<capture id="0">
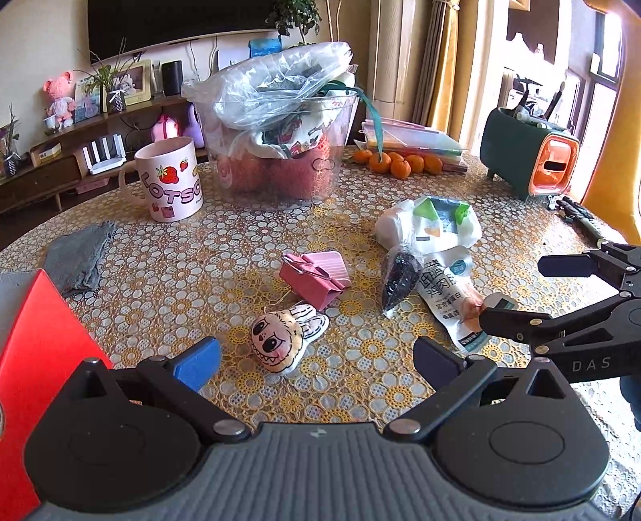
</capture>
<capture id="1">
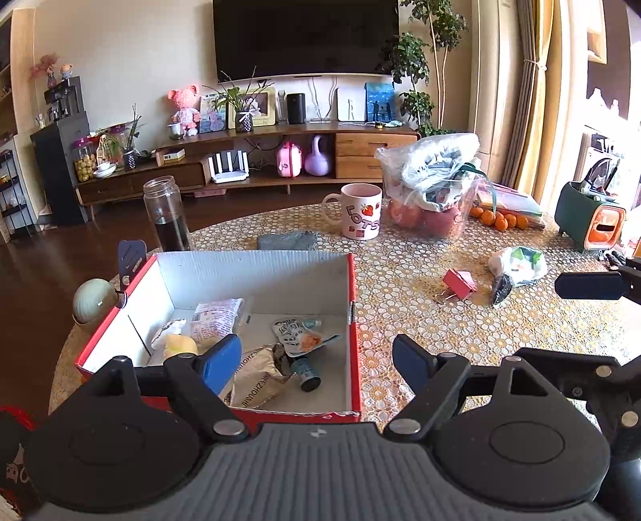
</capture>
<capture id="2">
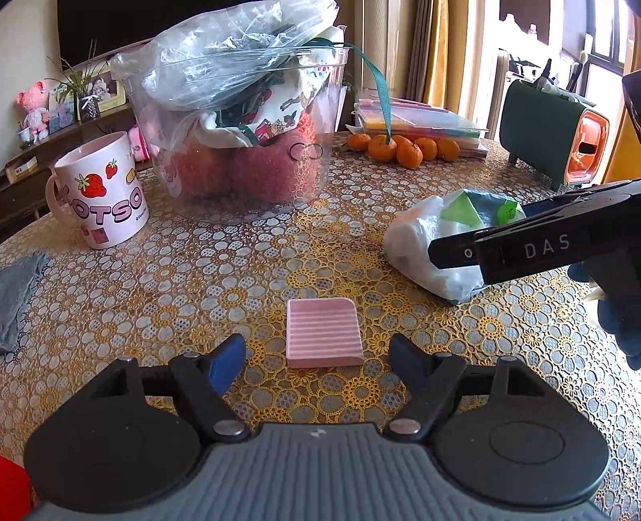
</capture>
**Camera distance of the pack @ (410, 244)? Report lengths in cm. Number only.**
18.9

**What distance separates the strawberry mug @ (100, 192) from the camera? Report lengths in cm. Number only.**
20.3

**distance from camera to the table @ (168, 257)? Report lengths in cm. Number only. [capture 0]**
30.2

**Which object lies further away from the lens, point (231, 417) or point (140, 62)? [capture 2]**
point (140, 62)

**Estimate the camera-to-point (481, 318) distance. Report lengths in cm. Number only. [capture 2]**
17.4

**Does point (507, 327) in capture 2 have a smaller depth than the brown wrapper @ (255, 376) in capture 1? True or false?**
True.

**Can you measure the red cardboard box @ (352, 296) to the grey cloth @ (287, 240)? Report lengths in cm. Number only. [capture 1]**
30.4

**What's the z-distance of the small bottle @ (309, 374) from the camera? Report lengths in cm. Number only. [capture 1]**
31.1

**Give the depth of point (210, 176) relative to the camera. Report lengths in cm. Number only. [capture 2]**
25.5

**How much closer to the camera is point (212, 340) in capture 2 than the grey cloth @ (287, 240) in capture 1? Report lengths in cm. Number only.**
40.8

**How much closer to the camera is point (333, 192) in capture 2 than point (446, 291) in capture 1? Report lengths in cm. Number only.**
15.7

